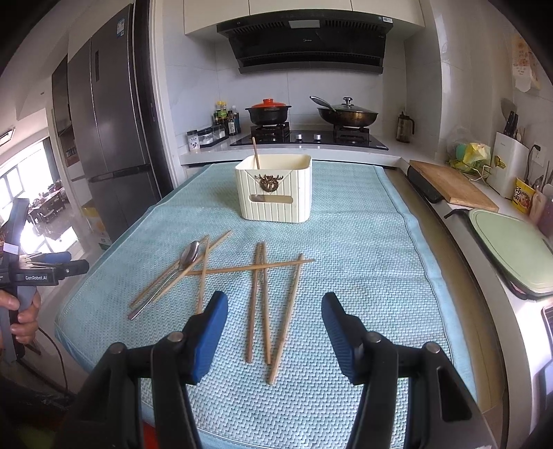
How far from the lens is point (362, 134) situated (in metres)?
0.919

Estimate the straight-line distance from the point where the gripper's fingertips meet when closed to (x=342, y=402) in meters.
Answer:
0.175

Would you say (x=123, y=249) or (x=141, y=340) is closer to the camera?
(x=141, y=340)

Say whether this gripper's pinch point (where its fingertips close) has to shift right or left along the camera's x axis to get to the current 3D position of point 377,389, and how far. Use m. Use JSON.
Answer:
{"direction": "right", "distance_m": 0.032}

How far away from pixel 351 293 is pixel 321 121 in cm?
127.4

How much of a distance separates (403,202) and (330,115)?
613mm

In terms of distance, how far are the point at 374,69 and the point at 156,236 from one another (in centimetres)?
139.9

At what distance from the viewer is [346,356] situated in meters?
0.072

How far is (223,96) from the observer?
1227 millimetres

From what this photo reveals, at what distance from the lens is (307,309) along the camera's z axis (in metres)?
0.296

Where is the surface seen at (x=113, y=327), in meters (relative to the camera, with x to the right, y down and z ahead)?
(-0.275, 0.153, 0.265)

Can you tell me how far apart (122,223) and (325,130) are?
1.606 m

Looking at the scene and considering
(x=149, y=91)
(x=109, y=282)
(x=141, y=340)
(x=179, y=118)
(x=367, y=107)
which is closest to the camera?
(x=141, y=340)

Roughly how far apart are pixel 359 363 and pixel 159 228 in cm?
56.5

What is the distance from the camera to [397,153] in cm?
76.6

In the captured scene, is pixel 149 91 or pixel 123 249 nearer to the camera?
pixel 123 249

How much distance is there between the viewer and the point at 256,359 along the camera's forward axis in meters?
0.237

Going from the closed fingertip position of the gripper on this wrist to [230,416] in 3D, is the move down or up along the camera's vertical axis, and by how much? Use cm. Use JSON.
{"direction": "down", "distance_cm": 16.4}

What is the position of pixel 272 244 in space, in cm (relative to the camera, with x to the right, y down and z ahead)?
(-0.2, 1.0, 41.7)

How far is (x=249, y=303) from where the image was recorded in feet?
1.015

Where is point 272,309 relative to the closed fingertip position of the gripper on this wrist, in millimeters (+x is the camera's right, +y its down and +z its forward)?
(-2, 67, 171)

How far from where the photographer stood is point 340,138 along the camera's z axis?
37.58 inches

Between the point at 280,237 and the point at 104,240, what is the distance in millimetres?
2051

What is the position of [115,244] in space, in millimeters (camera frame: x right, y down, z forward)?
(-437, 16, 471)

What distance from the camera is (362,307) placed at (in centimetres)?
28.7

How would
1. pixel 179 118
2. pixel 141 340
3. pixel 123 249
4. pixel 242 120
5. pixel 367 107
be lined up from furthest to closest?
pixel 242 120
pixel 367 107
pixel 179 118
pixel 123 249
pixel 141 340
